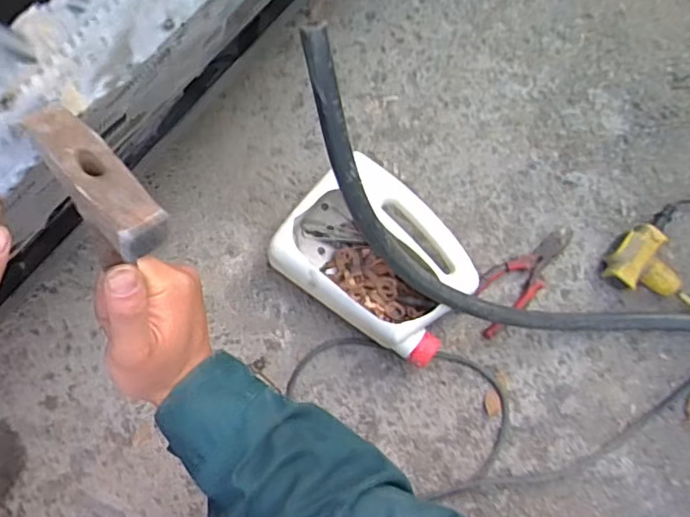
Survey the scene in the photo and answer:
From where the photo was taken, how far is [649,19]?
854 mm

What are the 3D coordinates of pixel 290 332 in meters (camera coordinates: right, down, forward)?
(-0.070, 0.094, 0.711)

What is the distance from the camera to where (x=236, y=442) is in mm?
372

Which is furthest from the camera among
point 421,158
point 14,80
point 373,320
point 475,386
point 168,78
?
point 421,158

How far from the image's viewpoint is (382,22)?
82.1 centimetres

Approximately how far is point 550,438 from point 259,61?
24.98 inches

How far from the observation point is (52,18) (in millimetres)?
256

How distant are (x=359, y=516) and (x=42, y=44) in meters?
0.334

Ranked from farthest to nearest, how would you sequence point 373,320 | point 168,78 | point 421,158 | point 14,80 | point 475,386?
point 421,158, point 475,386, point 373,320, point 168,78, point 14,80

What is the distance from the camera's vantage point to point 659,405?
71.5cm

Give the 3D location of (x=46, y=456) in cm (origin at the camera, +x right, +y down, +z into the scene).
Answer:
(-35.7, 23.6, 65.9)

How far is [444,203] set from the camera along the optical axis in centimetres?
76.1

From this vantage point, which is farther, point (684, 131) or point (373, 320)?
point (684, 131)

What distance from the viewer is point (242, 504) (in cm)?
36.4

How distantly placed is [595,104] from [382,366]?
1.563ft

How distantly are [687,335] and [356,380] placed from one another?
423 mm

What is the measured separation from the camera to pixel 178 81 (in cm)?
38.3

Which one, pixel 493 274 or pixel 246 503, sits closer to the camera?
pixel 246 503

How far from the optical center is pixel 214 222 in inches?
29.34

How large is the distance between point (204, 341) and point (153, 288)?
0.059 meters

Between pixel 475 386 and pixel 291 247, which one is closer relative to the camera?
pixel 291 247

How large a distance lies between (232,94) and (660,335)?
0.650m

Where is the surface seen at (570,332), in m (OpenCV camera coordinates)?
(0.281, 0.093, 0.715)
